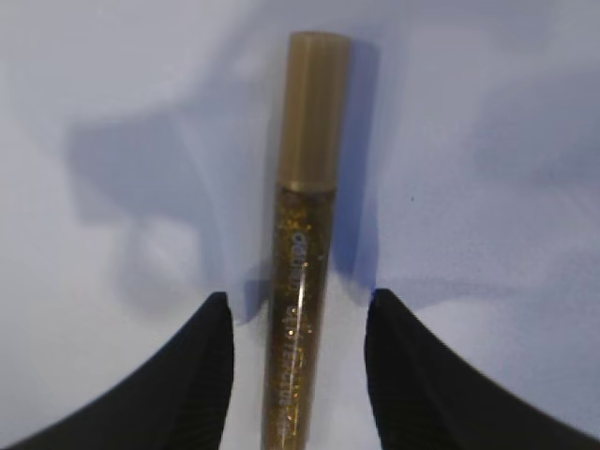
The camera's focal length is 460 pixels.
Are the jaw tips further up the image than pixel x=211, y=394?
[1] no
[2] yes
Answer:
2
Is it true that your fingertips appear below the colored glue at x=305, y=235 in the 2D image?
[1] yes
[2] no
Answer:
1
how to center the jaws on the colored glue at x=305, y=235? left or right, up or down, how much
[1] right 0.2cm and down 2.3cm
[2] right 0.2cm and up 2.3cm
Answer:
2
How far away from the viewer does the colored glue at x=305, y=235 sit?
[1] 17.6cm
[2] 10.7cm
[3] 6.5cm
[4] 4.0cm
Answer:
2
